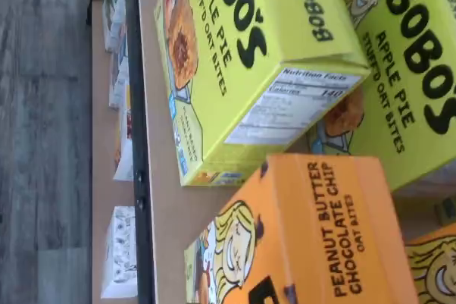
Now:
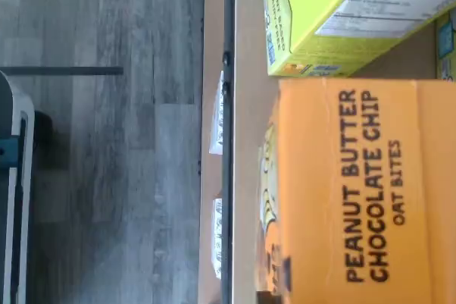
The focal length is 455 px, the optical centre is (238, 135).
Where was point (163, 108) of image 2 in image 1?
[47, 255]
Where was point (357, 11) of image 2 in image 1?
[256, 122]
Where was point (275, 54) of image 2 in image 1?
[187, 166]
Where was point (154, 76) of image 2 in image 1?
[38, 221]
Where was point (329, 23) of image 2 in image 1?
[235, 132]
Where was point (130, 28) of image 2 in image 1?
[12, 174]
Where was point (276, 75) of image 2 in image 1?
[189, 185]
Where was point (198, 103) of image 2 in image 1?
[86, 246]
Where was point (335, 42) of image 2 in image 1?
[239, 149]
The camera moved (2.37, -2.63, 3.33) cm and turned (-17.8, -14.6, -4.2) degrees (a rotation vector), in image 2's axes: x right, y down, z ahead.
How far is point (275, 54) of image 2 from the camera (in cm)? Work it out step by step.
Match in image 1: (187, 166)
Lens distortion: small
Corrected for the turn = (187, 166) rotated by (17.8, 14.6, 4.2) degrees = (308, 22)
Disparity in x = 308 - 275 = 33 px
Pixels from centre = 308 - 238 = 70 px
Depth = (focal length × move right - pixels from centre × move ahead) / disparity = (455 × 2.37 - 70 × 3.33) / 33 = (1078.35 - 233.1) / 33 = 845.25 / 33 = 25.6 cm
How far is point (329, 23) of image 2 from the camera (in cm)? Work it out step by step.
Match in image 1: (235, 132)
Lens distortion: small
Corrected for the turn = (235, 132) rotated by (17.8, 14.6, 4.2) degrees = (363, -13)
Disparity in y = -13 - 23 = -36 px
Pixels from centre = -13 - 135 = -148 px
Depth = (focal length × move down - pixels from centre × move ahead) / disparity = (455 × (-2.63) - (-148) × 3.33) / (-36) = (-1196.65 - (-492.84)) / (-36) = -703.81 / (-36) = 19.6 cm
